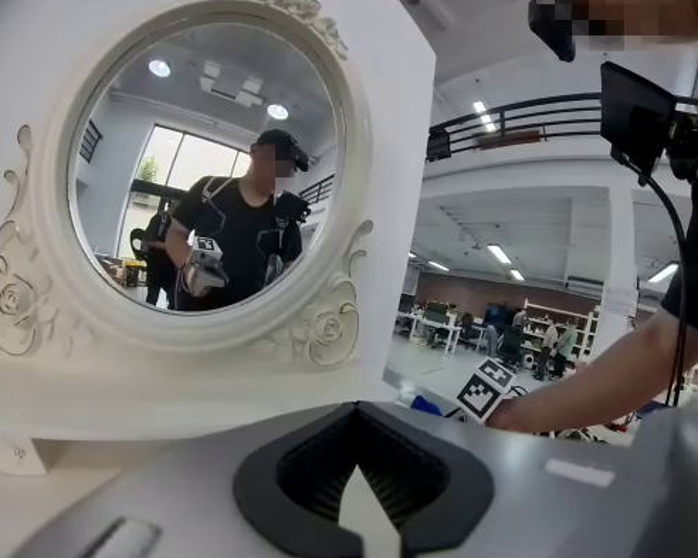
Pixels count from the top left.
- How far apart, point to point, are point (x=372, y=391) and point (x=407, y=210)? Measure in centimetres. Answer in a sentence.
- Point (x=407, y=210) lies at a distance from point (x=372, y=391) of about 46.4 cm.
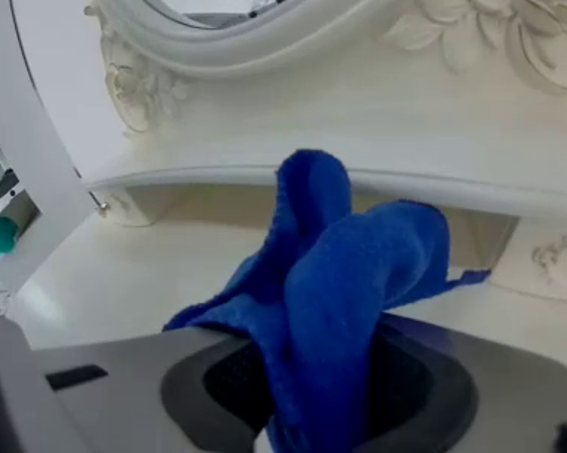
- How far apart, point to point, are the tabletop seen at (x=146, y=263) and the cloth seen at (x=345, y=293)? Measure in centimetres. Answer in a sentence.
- The cloth seen at (x=345, y=293) lies at a distance from the tabletop seen at (x=146, y=263) of about 25.6 cm.
